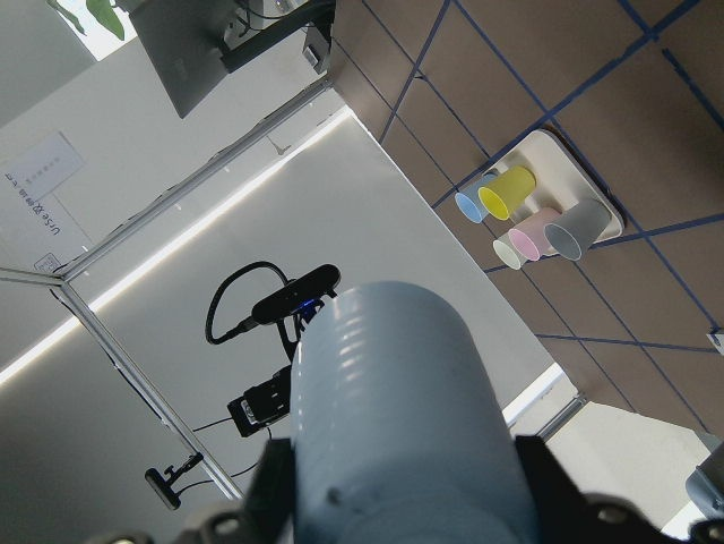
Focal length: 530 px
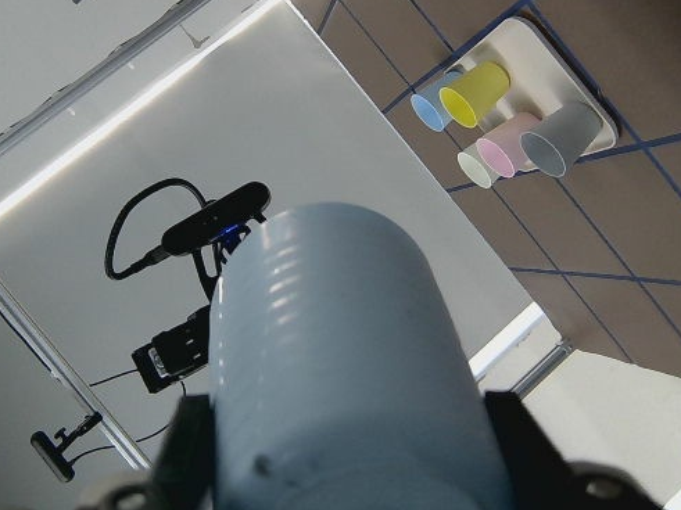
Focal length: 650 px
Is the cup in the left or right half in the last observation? right
